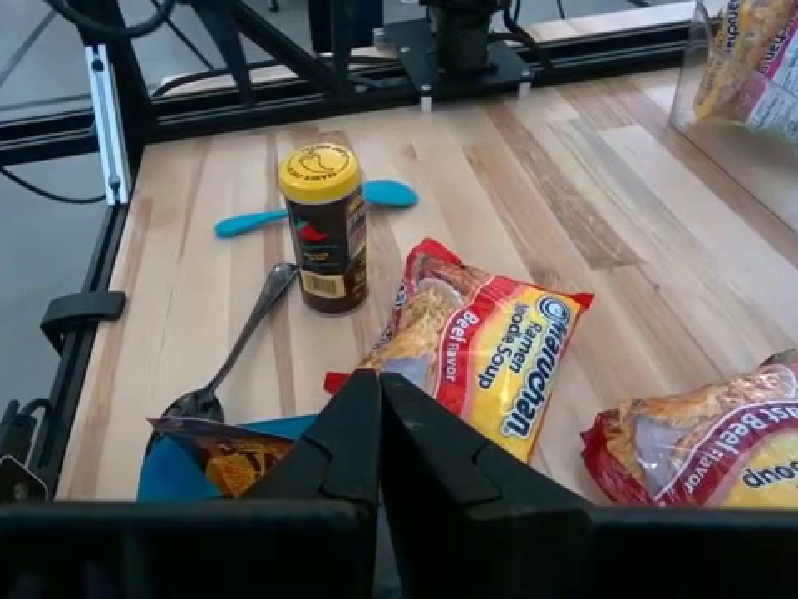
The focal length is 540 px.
> Suppose the snack bag at [745, 443] gets flicked horizontally so it crosses the whole picture before leaving. Does it go right or left?
(A) right
(B) left
(B)
> Where, right or left, would the snack bag at [745, 443] be in a top-bottom flipped copy of the picture?
(A) left
(B) right
(B)
